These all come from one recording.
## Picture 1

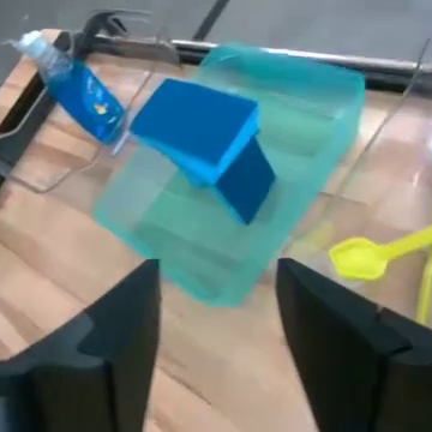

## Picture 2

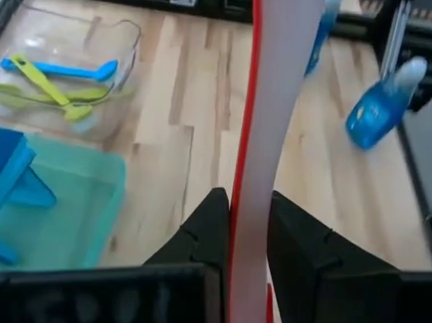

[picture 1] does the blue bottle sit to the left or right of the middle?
Left.
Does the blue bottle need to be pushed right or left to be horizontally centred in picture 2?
Left.
